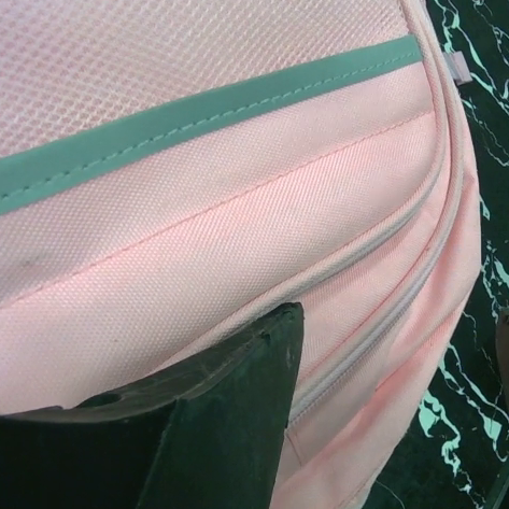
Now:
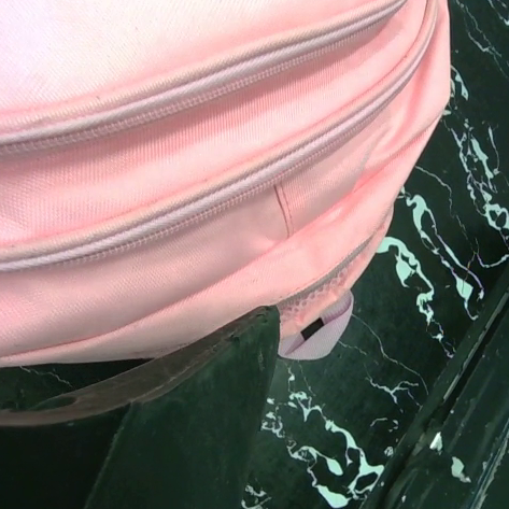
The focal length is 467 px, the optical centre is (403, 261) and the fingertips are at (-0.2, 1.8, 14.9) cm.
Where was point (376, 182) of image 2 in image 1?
[401, 379]
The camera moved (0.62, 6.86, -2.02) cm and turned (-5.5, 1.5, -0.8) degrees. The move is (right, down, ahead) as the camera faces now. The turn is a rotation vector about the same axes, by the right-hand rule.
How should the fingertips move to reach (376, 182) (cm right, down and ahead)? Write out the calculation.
Same point in image 1: (401, 379)
Lens distortion: small
Corrected for the turn = (401, 379) rotated by (5.5, -1.5, 0.8) degrees = (388, 332)
Parallax in y = 332 - 182 = 150 px
Pixels from centre = 332 - 261 = 71 px
Depth = (focal length · move down - pixels from centre · move ahead) / parallax = (467 · 6.86 - 71 · (-2.02)) / 150 = (3203.62 - (-143.42)) / 150 = 3347.04 / 150 = 22.3 cm
Right of the camera = (x - centre x) · depth / focal length = (376 - 403) · 22.3 / 467 = -1.3 cm
Down from the camera = (y - centre y) · depth / focal length = (182 - 261) · 22.3 / 467 = -3.8 cm
Offset = (right, down, depth) - fingertips = (-1.3, -3.8, 22.3) - (-0.2, 1.8, 14.9) = (-1.1, -5.6, 7.4) cm
Between the fingers? no
